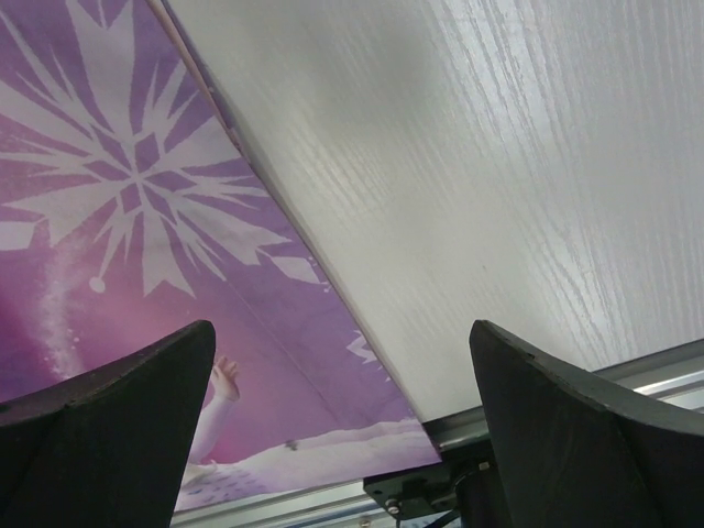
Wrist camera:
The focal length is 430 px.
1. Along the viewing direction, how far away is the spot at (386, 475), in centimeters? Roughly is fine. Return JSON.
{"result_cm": 34}
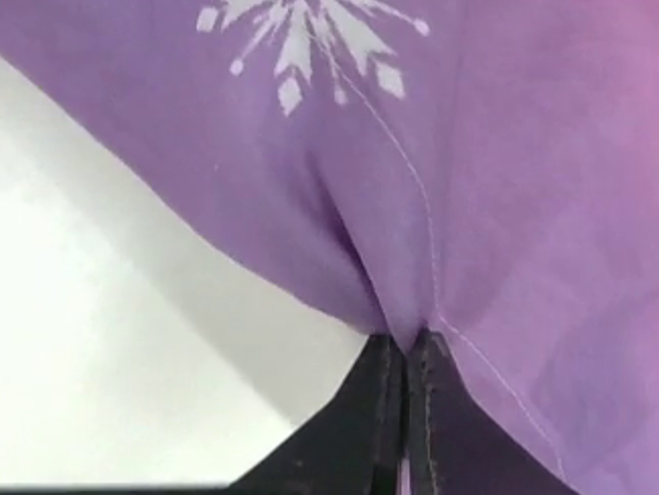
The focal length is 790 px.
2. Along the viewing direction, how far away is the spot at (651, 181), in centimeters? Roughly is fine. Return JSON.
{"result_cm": 20}
